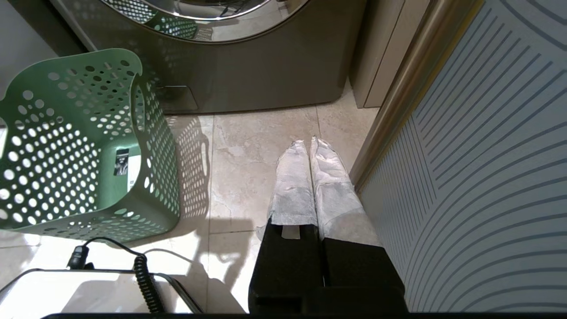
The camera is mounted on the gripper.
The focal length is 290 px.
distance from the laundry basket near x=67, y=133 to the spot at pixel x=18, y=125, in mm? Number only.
126

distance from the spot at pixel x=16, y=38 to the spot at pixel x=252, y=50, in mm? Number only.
541

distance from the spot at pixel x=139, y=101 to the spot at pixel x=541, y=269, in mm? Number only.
662

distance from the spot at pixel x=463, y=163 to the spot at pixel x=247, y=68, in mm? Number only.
594

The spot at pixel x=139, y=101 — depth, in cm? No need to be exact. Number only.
60

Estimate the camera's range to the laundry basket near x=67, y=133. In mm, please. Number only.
715

